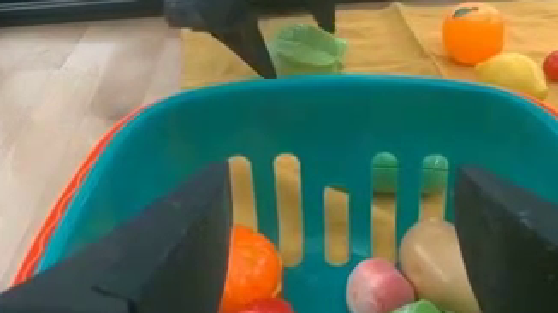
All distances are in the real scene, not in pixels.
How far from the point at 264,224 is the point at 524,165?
0.453ft

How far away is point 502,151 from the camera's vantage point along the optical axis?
0.279 metres

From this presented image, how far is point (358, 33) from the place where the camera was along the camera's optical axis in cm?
54.1

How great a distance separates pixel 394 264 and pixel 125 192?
14.5cm

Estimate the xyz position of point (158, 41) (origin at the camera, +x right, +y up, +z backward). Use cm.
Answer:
(-12.1, 11.6, -55.8)

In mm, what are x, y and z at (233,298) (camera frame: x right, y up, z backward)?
(-20, -64, -260)

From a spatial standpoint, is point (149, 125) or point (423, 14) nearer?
point (149, 125)

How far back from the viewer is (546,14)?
542mm

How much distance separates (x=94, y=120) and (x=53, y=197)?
9.2 centimetres

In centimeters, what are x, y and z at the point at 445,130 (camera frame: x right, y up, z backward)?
(8.6, 1.3, -28.5)

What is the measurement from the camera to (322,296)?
29.7cm

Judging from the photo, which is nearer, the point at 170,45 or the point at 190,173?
the point at 190,173

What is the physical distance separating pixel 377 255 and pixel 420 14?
333 millimetres

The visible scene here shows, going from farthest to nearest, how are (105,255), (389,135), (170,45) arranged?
(170,45) > (389,135) > (105,255)

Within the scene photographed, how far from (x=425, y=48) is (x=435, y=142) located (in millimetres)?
242

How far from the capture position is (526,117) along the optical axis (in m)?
0.264

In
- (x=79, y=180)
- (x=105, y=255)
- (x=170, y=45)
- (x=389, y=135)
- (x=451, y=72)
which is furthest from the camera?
(x=170, y=45)

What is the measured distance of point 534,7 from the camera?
55.4 cm

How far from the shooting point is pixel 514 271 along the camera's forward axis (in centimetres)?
8.5

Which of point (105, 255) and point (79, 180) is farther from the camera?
point (79, 180)

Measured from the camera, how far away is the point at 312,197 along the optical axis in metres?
0.307

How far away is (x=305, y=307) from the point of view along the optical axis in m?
0.293

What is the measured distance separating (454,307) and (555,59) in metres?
0.282
